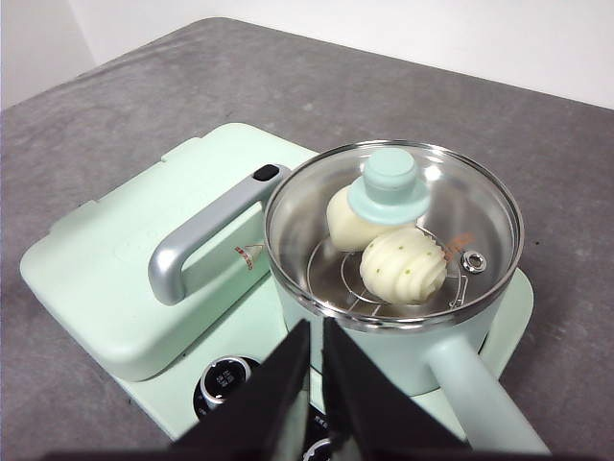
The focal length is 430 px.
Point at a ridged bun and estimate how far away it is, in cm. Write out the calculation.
Location: (403, 266)
Edges: (370, 292), (435, 242)
Span in the image = √((435 − 370)² + (292 − 242)²) = 82 px
True span ≈ 5.4 cm
Distance from the camera = focal length × true span ÷ span in the image = 430 × 5.4 ÷ 82 = 28.3 cm
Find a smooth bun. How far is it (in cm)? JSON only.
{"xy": [345, 219], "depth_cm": 30.7}
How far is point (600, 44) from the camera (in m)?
0.55
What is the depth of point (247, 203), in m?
0.32
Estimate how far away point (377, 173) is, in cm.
23.6
